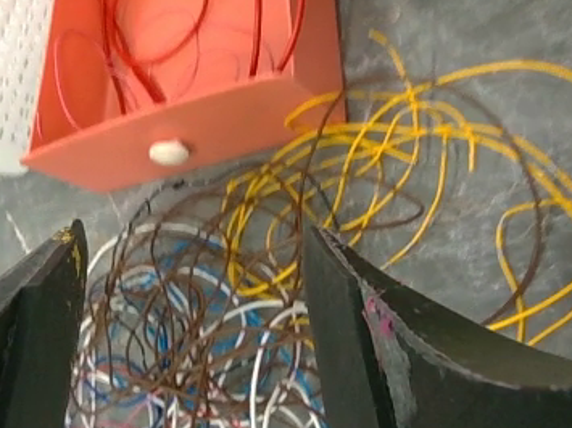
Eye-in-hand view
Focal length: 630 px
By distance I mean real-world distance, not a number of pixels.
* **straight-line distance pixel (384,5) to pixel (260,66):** 7.7 cm.
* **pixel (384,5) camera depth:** 33.6 cm.
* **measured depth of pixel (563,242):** 26.2 cm.
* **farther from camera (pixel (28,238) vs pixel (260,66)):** Pixel (28,238).
